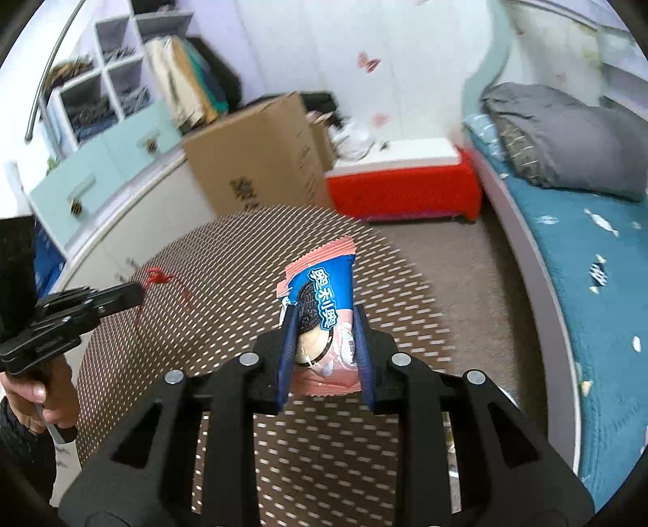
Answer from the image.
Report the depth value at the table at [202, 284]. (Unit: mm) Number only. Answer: 312
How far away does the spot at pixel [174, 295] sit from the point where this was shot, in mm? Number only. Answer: 312
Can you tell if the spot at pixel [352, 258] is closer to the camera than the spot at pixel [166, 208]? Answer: Yes.
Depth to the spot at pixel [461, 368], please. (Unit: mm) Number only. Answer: 720
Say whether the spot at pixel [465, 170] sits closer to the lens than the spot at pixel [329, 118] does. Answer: Yes.
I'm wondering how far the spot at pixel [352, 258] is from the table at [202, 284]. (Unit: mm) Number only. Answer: 257
